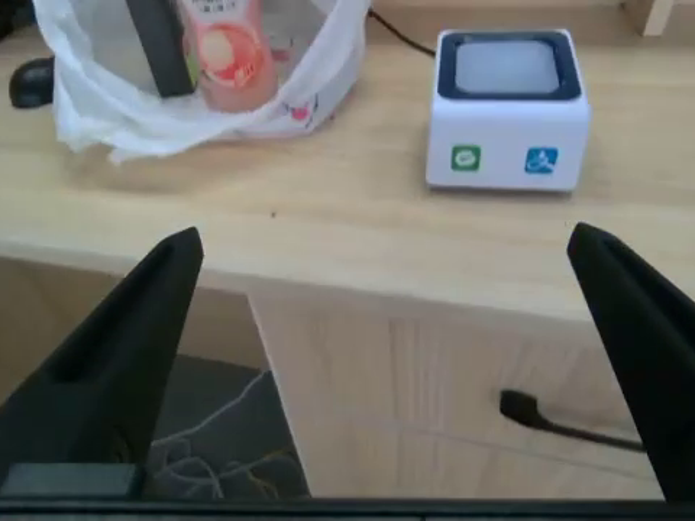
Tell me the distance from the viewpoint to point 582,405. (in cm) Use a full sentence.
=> The estimated depth of point 582,405 from the camera is 27.6 centimetres.
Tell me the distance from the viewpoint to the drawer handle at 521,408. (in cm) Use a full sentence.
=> The estimated depth of the drawer handle at 521,408 from the camera is 28.1 centimetres.
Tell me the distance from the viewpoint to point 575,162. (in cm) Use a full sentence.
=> The estimated depth of point 575,162 from the camera is 28.4 centimetres.
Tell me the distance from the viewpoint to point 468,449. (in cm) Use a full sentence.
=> The estimated depth of point 468,449 from the camera is 34.9 centimetres.
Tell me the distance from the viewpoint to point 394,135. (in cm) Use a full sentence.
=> The estimated depth of point 394,135 from the camera is 38.5 centimetres.
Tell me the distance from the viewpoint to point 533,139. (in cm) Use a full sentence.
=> The estimated depth of point 533,139 from the camera is 28.2 centimetres.
